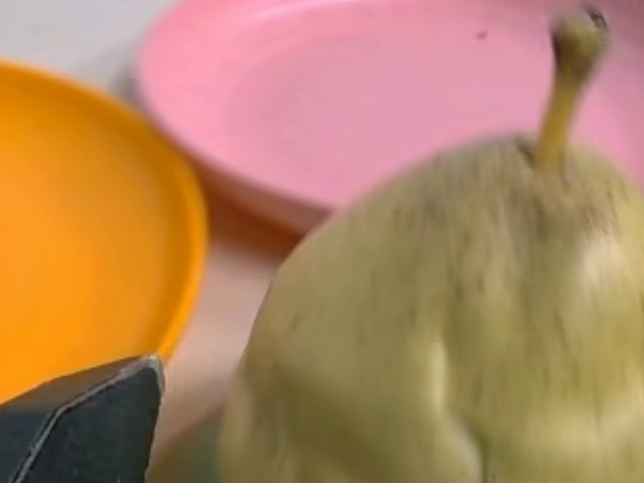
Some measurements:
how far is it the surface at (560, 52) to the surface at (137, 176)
15.8 centimetres
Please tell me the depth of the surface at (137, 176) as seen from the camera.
22.4 centimetres
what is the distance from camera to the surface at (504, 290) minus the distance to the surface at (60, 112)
-16.5 centimetres
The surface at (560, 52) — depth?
8.4 centimetres
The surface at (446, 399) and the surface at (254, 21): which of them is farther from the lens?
The surface at (254, 21)
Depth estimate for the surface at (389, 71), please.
29.4 centimetres
